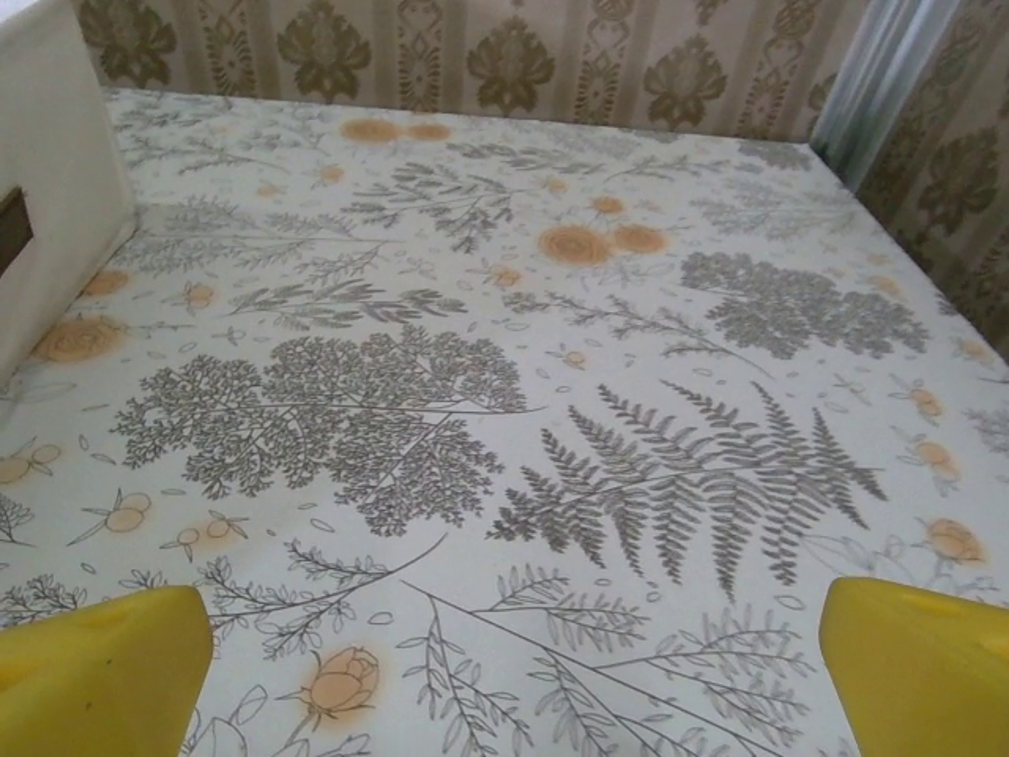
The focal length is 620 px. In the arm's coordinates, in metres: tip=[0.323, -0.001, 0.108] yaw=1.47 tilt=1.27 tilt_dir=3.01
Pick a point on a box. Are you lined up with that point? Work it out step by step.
Box: at (55, 174)
Going straight down, the gripper lands: below the image
Gap right in the image ≈ -0.176 m
Gap up in the image ≈ 0.189 m
Image right, in the arm's axes = (cos(yaw), sin(yaw)) = (cos(1.47), sin(1.47)) = (0.101, 0.995)
Image up, in the arm's axes = (-sin(yaw), cos(yaw)) = (-0.995, 0.101)
Move = gap right · image right + gap up · image up = -0.176 · (0.101, 0.995) + 0.189 · (-0.995, 0.101) = (-0.206, -0.156) m
Target = tip + move = (0.323, -0.001) + (-0.206, -0.156) = (0.117, -0.157) m
Distance to move = √((-0.206)² + (-0.156)²) = 0.258 m
Lined up (within 0.02 m)? 0.258 ≥ 0.02, so no
